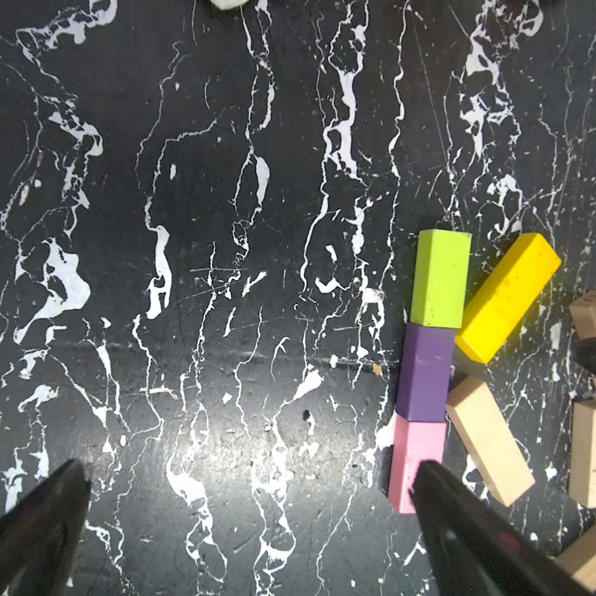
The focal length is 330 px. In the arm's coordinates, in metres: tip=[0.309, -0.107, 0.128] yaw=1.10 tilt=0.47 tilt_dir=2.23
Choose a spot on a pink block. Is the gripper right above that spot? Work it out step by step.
Pink block: pixel (420, 437)
Spot straight below the gripper: (217, 367)
Offset right in the picture: about 0.136 m
Offset up in the picture: about -0.049 m
Picture right, in the arm's axes = (cos(yaw), sin(yaw)) = (cos(1.10), sin(1.10)) = (0.454, 0.891)
Picture up, in the arm's axes = (-sin(yaw), cos(yaw)) = (-0.891, 0.454)
Move = offset right * picture right + offset up * picture up = 0.136 * (0.454, 0.891) + (-0.049) * (-0.891, 0.454) = (0.105, 0.099) m
New position = tip + move = (0.309, -0.107) + (0.105, 0.099) = (0.414, -0.008) m
Length of the move = sqrt(0.105^2 + 0.099^2) = 0.144 m
Lined up (within 0.02 m)? 0.144 >= 0.02, so no
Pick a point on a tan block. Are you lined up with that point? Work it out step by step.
Tan block: pixel (473, 410)
Spot straight below the gripper: (217, 367)
Offset right in the picture: about 0.177 m
Offset up in the picture: about -0.035 m
Picture right, in the arm's axes = (cos(yaw), sin(yaw)) = (cos(1.10), sin(1.10)) = (0.454, 0.891)
Picture up, in the arm's axes = (-sin(yaw), cos(yaw)) = (-0.891, 0.454)
Move = offset right * picture right + offset up * picture up = 0.177 * (0.454, 0.891) + (-0.035) * (-0.891, 0.454) = (0.112, 0.142) m
New position = tip + move = (0.309, -0.107) + (0.112, 0.142) = (0.421, 0.035) m
Length of the move = sqrt(0.112^2 + 0.142^2) = 0.181 m
Lined up (within 0.02 m)? 0.181 >= 0.02, so no
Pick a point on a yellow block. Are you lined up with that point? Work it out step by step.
Yellow block: pixel (513, 286)
Spot straight below the gripper: (217, 367)
Offset right in the picture: about 0.204 m
Offset up in the picture: about 0.047 m
Picture right, in the arm's axes = (cos(yaw), sin(yaw)) = (cos(1.10), sin(1.10)) = (0.454, 0.891)
Picture up, in the arm's axes = (-sin(yaw), cos(yaw)) = (-0.891, 0.454)
Move = offset right * picture right + offset up * picture up = 0.204 * (0.454, 0.891) + 0.047 * (-0.891, 0.454) = (0.051, 0.203) m
New position = tip + move = (0.309, -0.107) + (0.051, 0.203) = (0.360, 0.096) m
Length of the move = sqrt(0.051^2 + 0.203^2) = 0.209 m
Lined up (within 0.02 m)? 0.209 >= 0.02, so no
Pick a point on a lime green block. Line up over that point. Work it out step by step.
Lime green block: pixel (443, 247)
Spot straight below the gripper: (217, 367)
Offset right in the picture: about 0.148 m
Offset up in the picture: about 0.072 m
Picture right, in the arm's axes = (cos(yaw), sin(yaw)) = (cos(1.10), sin(1.10)) = (0.454, 0.891)
Picture up, in the arm's axes = (-sin(yaw), cos(yaw)) = (-0.891, 0.454)
Move = offset right * picture right + offset up * picture up = 0.148 * (0.454, 0.891) + 0.072 * (-0.891, 0.454) = (0.003, 0.165) m
New position = tip + move = (0.309, -0.107) + (0.003, 0.165) = (0.312, 0.058) m
Length of the move = sqrt(0.003^2 + 0.165^2) = 0.165 m
Lined up already (within 0.02 m)? 0.165 >= 0.02, so no
